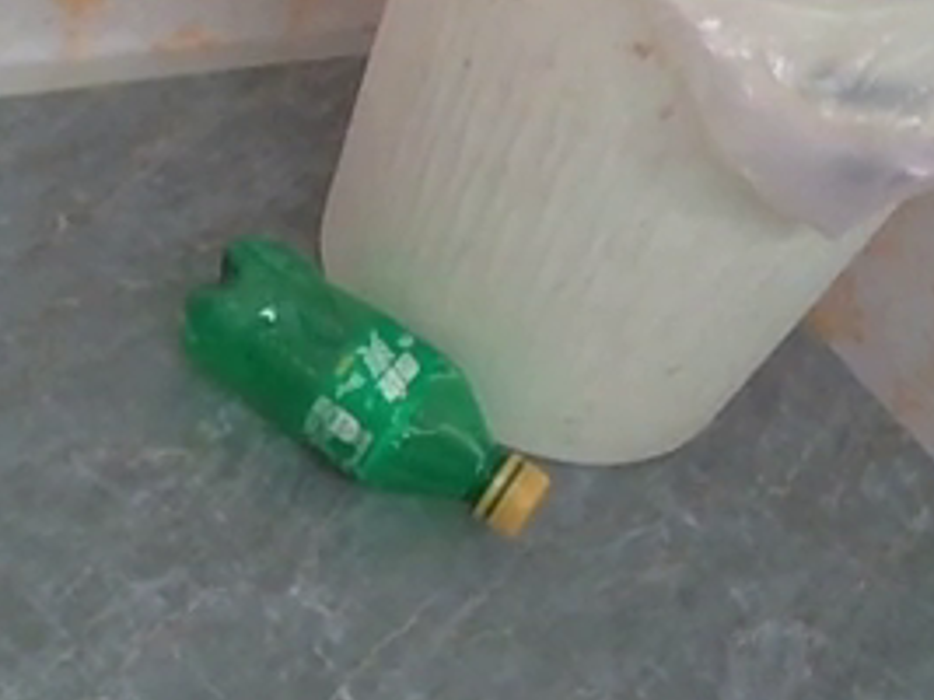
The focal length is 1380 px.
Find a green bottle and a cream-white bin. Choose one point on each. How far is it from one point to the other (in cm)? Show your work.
Green bottle: pixel (306, 351), depth ≈ 53.9 cm
Cream-white bin: pixel (529, 201), depth ≈ 52.4 cm
Offset in the image plane ≈ 10.5 cm
Depth offset = 53.9 - 52.4 = 1.5 cm
Straight-line distance = sqrt(offset in the image plane^2 + depth offset^2) = sqrt(10.5^2 + 1.5^2) = 10.6 cm
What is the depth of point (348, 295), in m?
0.57
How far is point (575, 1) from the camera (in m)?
0.47
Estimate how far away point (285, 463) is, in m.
0.56
